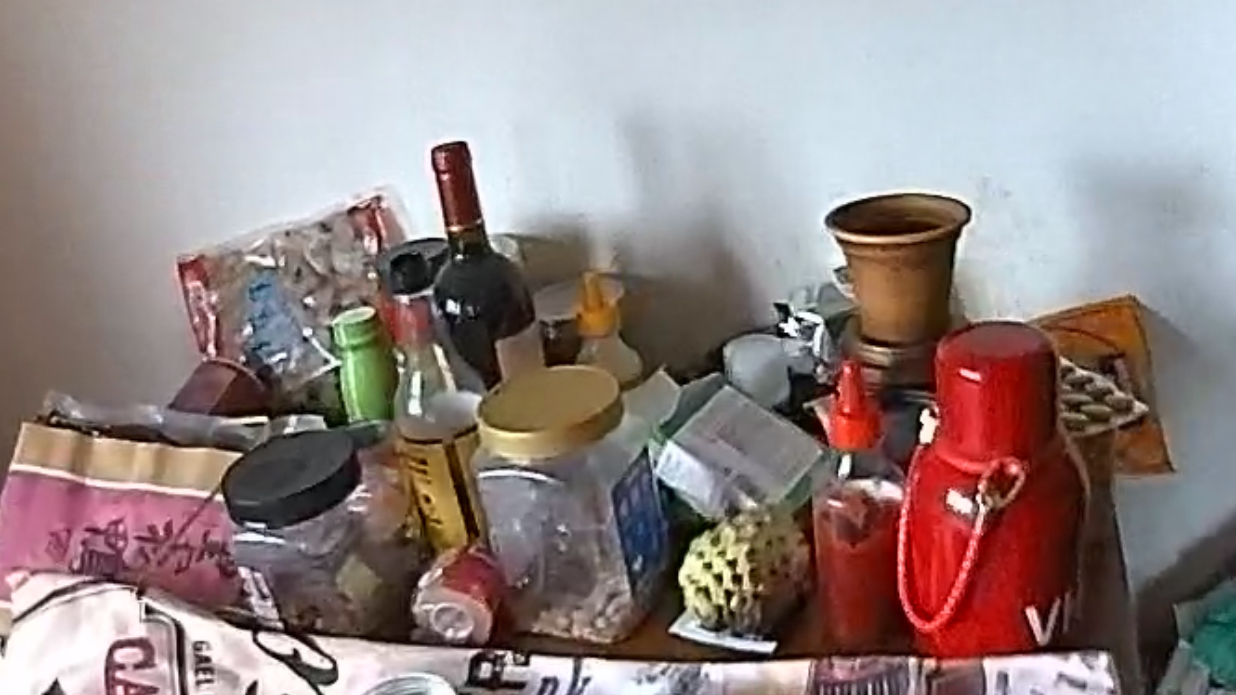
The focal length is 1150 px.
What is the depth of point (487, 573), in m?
0.720
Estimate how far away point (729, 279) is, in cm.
89.9
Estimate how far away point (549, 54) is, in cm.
83.2
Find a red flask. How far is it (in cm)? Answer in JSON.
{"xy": [999, 491], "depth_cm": 55.2}
